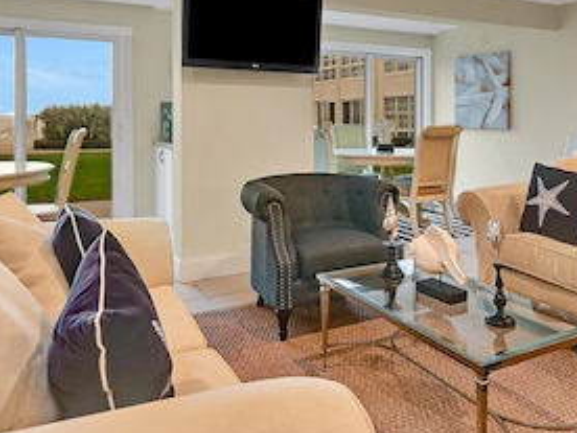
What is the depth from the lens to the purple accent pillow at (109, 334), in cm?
97.5
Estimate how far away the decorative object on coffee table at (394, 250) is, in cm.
243.1
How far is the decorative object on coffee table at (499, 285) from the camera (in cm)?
195.9
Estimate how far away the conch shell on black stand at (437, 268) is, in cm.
225.0
